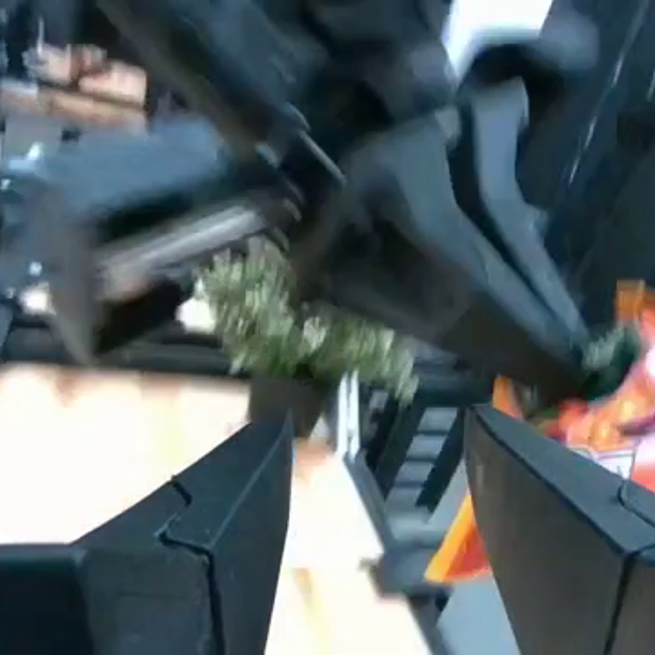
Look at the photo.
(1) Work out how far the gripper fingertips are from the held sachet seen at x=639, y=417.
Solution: The distance separating the held sachet seen at x=639, y=417 from the fingertips is 2.3in.
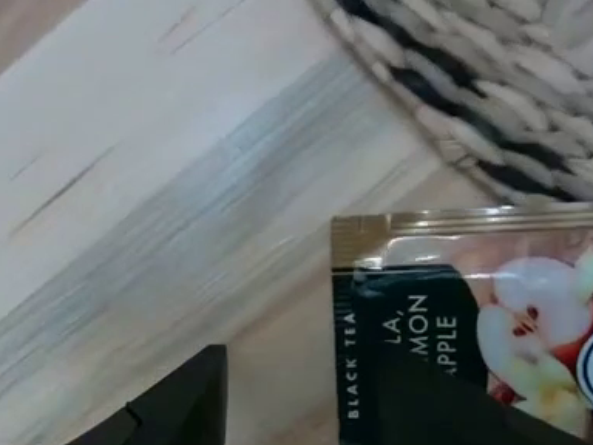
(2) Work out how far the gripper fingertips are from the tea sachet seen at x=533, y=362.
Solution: The distance separating the tea sachet seen at x=533, y=362 from the fingertips is 1.9in.
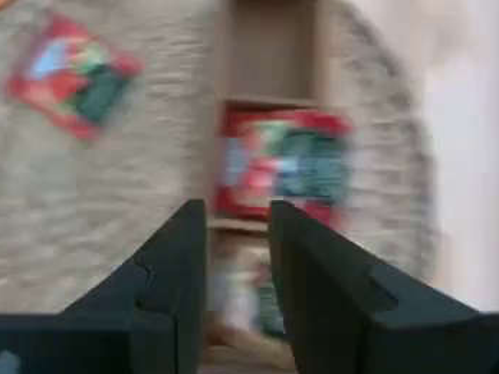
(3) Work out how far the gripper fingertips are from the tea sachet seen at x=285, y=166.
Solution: The distance separating the tea sachet seen at x=285, y=166 from the fingertips is 7.1in.
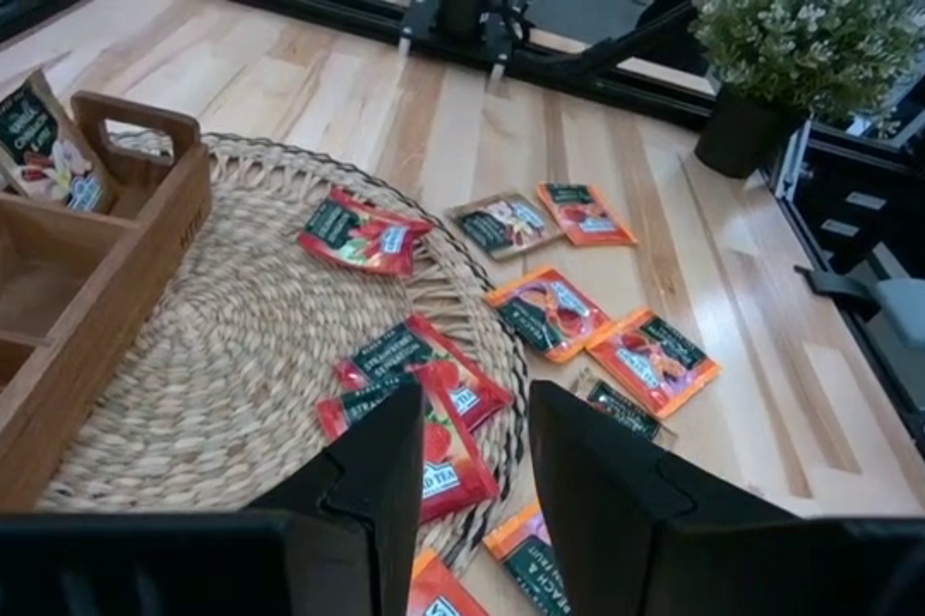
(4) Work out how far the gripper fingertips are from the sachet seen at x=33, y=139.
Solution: The distance separating the sachet seen at x=33, y=139 from the fingertips is 11.1in.
